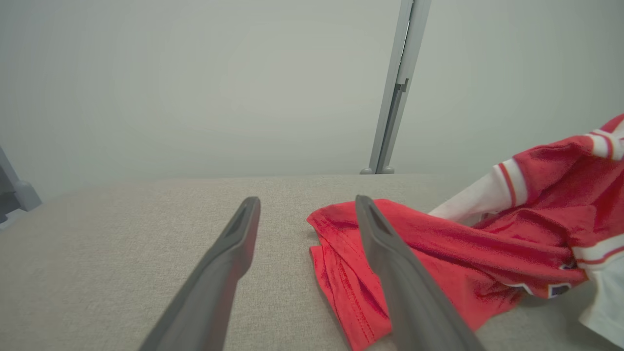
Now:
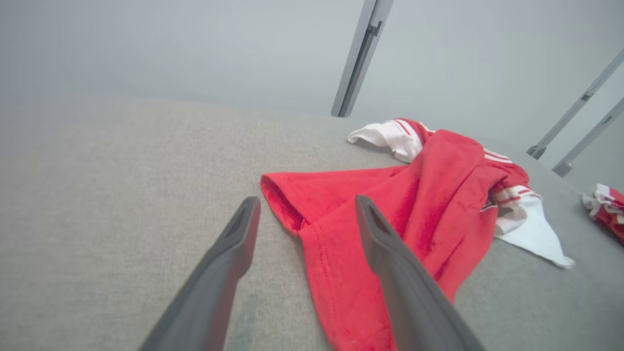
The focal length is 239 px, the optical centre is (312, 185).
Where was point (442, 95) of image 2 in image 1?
[482, 135]
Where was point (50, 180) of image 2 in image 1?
[133, 275]
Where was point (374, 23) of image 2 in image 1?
[401, 81]
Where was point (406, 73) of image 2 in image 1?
[440, 120]
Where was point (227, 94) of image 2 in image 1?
[272, 164]
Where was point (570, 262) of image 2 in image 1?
out of view
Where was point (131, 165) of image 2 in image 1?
[198, 255]
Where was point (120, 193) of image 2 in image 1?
hidden
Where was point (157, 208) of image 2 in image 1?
hidden
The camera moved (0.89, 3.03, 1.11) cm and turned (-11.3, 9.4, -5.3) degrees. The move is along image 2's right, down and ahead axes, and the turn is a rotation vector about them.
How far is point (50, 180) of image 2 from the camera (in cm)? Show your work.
Same point in image 1: (133, 275)
Lens distortion: too large to triangulate
Estimated depth ≈ 18.8 cm
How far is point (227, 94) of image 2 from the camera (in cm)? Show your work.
Same point in image 1: (272, 164)
Lens distortion: small
Corrected for the turn = (272, 164) rotated by (11.3, -9.4, 5.3) degrees = (232, 107)
Shift in y = 107 − 94 = 13 px
Pixels from centre = 107 − 185 = -78 px
Depth = (focal length × move down − pixels from centre × move ahead) / shift = (239 × 3.03 − (-78) × 1.11) / 13 = (724.17 − (-86.58)) / 13 = 810.75 / 13 = 62.4 cm
